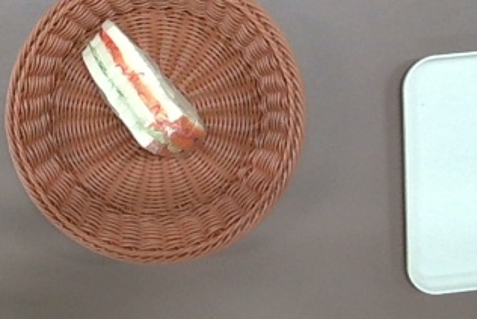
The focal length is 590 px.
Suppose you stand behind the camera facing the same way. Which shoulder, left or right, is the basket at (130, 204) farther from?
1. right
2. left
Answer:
1
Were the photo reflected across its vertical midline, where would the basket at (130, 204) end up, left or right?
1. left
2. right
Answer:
2
